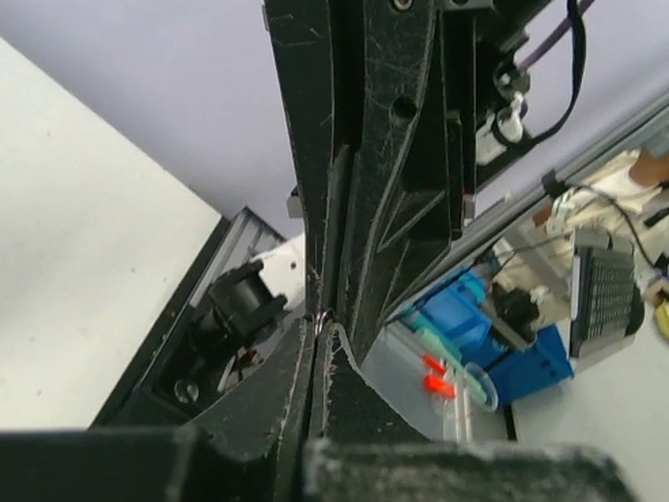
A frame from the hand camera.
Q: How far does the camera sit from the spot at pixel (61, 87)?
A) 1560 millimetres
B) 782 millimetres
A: B)
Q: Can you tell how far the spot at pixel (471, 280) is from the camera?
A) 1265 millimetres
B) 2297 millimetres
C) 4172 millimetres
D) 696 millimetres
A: A)
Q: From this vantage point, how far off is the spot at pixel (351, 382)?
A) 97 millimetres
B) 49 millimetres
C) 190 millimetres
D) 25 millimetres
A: A)
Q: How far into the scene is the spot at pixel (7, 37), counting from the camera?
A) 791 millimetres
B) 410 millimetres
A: A)
